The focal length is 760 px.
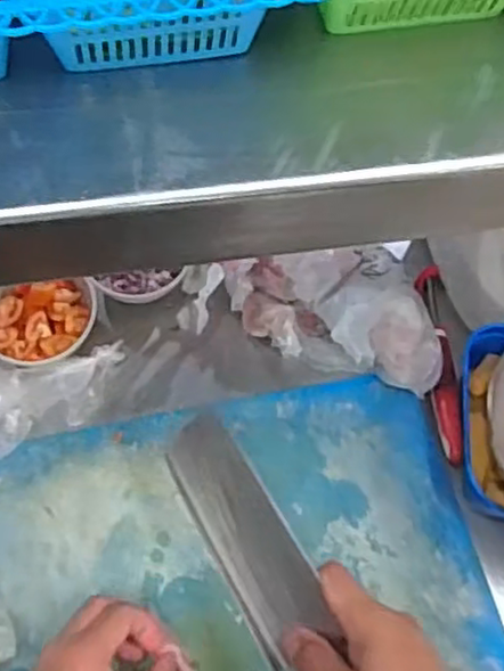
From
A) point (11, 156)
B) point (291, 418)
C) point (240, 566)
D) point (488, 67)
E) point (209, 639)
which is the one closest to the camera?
point (11, 156)

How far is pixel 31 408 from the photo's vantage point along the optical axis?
26.99 inches

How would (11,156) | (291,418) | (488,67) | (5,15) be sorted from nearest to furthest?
(5,15) → (11,156) → (488,67) → (291,418)

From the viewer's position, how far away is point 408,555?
2.201ft

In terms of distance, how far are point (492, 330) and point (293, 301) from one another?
17.6cm

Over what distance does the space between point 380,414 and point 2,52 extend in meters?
0.519

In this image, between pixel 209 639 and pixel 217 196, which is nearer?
pixel 217 196

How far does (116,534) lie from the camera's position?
65.8cm

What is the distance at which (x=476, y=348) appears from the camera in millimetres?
697

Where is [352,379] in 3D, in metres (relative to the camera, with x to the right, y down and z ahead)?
(0.091, 0.037, 0.729)

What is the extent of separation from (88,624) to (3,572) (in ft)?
0.397

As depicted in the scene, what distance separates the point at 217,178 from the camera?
279mm

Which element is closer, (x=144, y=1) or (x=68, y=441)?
(x=144, y=1)

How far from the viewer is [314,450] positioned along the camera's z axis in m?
0.699

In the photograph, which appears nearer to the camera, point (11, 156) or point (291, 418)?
point (11, 156)

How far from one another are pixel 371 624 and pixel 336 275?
1.074 feet

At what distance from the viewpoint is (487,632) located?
0.655m

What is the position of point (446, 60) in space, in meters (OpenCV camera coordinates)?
(0.081, -0.115, 0.313)

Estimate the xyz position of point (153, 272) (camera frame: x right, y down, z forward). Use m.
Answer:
(-0.097, -0.062, 0.736)

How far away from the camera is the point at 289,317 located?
0.731 meters

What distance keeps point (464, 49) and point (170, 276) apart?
1.504 ft

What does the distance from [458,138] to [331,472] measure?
0.441 metres

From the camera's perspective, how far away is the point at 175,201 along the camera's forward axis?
276mm
